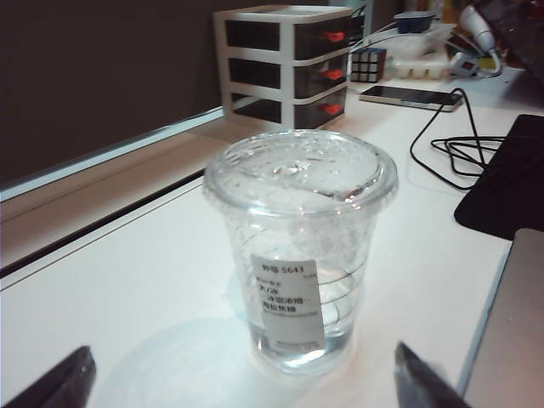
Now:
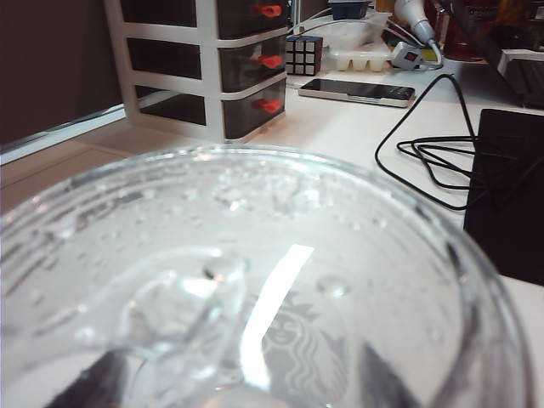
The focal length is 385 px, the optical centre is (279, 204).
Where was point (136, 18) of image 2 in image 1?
[236, 43]
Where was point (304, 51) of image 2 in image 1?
[368, 61]
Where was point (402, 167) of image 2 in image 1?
[430, 159]
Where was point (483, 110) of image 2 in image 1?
[519, 116]
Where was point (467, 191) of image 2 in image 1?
[477, 178]
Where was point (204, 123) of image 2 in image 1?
[279, 122]
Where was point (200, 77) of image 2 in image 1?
[279, 87]
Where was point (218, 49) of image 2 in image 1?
[294, 67]
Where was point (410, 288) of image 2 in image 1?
[410, 234]
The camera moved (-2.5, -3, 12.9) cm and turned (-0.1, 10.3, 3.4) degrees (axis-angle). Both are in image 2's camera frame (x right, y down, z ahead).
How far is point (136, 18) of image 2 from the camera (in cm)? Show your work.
Match in image 1: (236, 43)
Lens distortion: small
Without the rotation = (236, 43) rotated by (0.1, -10.3, -3.4) degrees = (154, 41)
Disparity in y = 41 − 18 = 23 px
Pixels from centre = 41 − 204 = -163 px
Depth = (focal length × move down − pixels from centre × move ahead) ÷ disparity = (385 × (-3) − (-163) × 12.9) ÷ 23 = (-1155 − (-2102.7)) ÷ 23 = 947.7 ÷ 23 = 41.2 cm
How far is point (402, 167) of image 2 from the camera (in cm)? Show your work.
Match in image 1: (430, 159)
Lens distortion: small
Without the rotation = (430, 159) rotated by (0.1, -10.3, -3.4) degrees = (352, 154)
Disparity in x = 352 − 402 = -50 px
Pixels from centre = 352 − 279 = 73 px
Depth = (focal length × move right − pixels from centre × move ahead) ÷ disparity = (385 × (-2.5) − 73 × 12.9) ÷ (-50) = (-962.5 − 941.7) ÷ (-50) = -1904.2 ÷ (-50) = 38.1 cm
